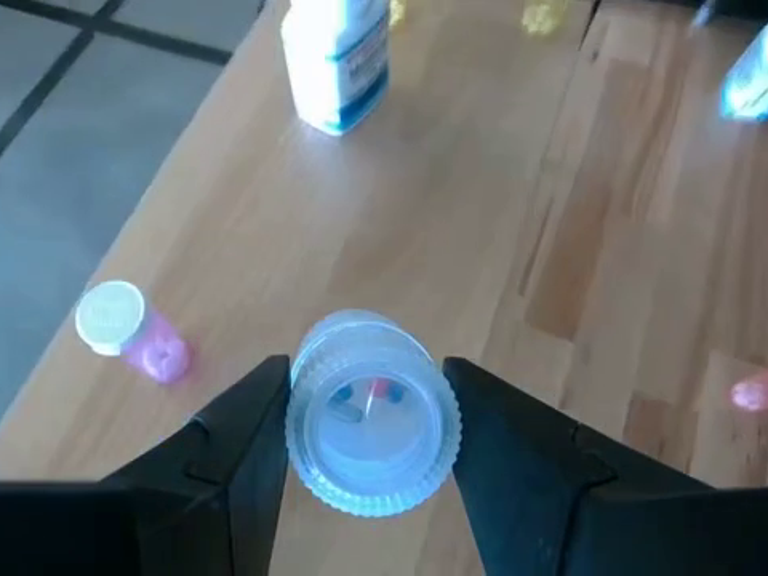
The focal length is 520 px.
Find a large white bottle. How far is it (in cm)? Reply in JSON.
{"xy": [340, 66], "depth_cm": 24.3}
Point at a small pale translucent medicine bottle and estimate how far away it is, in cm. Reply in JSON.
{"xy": [372, 420], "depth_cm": 9.3}
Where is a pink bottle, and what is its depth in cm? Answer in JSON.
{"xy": [135, 330], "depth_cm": 18.5}
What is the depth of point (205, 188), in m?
0.28
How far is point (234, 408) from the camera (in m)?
0.08
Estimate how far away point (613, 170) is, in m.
0.43
